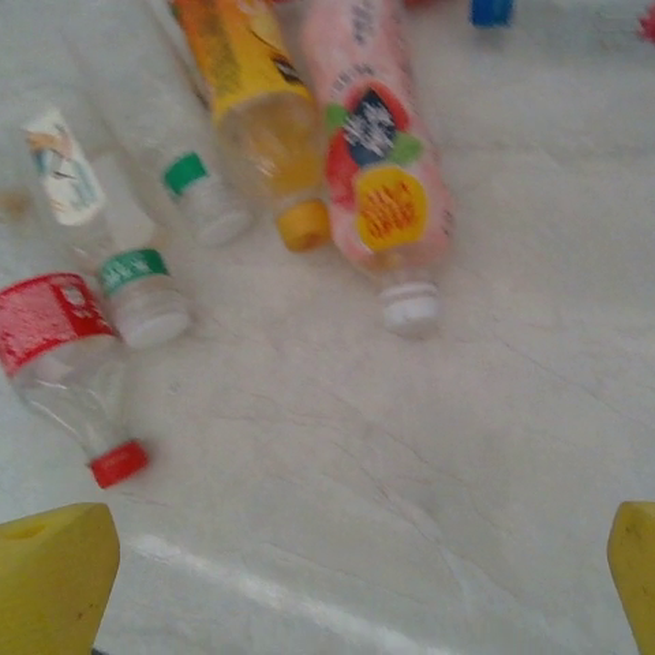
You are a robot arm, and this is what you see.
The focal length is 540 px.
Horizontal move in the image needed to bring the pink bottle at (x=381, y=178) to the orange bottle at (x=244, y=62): left.
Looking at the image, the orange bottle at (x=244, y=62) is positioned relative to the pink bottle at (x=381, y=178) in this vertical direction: up.
